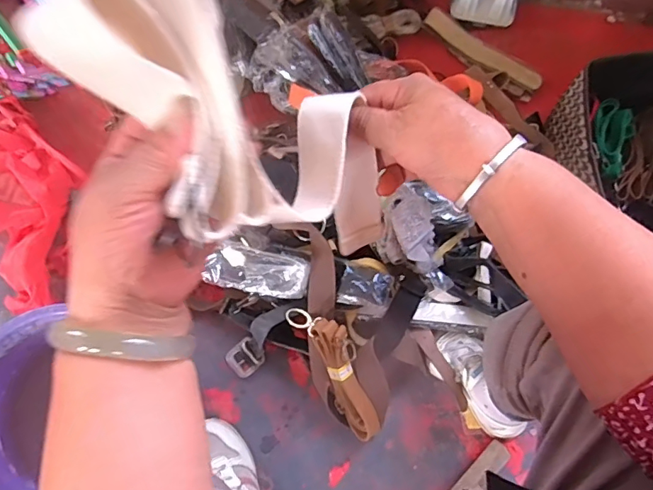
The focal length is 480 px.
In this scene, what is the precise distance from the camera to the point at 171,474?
25.7 cm

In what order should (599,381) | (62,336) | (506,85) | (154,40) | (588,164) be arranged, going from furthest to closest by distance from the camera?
(506,85) → (588,164) → (599,381) → (62,336) → (154,40)

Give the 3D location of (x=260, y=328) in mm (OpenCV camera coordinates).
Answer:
(-91, 121, 693)

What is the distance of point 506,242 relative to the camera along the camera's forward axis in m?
0.30

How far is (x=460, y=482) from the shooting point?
723 mm

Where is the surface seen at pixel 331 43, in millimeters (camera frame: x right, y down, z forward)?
(12, -310, 756)

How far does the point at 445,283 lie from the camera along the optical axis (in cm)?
70.0

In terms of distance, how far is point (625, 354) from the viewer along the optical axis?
272mm

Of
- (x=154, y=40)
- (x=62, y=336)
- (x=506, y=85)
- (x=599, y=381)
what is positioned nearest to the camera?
(x=154, y=40)

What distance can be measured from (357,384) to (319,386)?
0.06 metres

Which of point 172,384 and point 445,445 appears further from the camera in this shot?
point 445,445

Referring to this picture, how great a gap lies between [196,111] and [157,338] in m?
0.12

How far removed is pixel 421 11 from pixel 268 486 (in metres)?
0.92

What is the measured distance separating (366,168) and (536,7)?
2.783 feet

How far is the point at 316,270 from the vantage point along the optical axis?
0.68 metres

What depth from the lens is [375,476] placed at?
0.74 m

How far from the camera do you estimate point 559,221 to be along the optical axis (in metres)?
0.27

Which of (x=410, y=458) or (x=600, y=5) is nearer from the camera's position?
(x=410, y=458)

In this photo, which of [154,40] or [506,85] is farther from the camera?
[506,85]

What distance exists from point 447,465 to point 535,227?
586 millimetres

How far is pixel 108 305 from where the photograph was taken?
253 mm

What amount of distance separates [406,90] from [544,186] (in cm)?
10.5

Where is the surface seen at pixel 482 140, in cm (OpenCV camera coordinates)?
(9.3, -6.1, 28.1)
